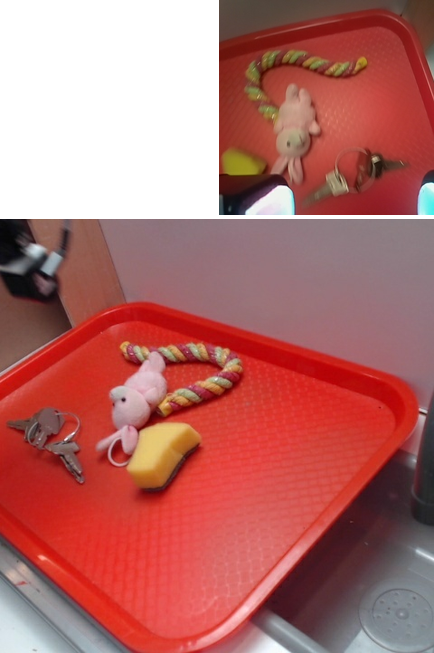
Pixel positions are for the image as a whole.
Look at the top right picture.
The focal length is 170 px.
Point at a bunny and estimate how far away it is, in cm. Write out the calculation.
Pixel: (293, 131)
Edge pixels: (274, 126), (310, 139)
Span in pixels = sqrt((310 - 274)^2 + (139 - 126)^2) = 38 px
Physical span: about 5.5 cm
Distance = focal length * physical span / span in pixels = 170 * 5.5 / 38 = 24.6 cm
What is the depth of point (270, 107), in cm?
24.3
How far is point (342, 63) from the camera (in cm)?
26.3
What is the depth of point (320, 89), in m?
0.262
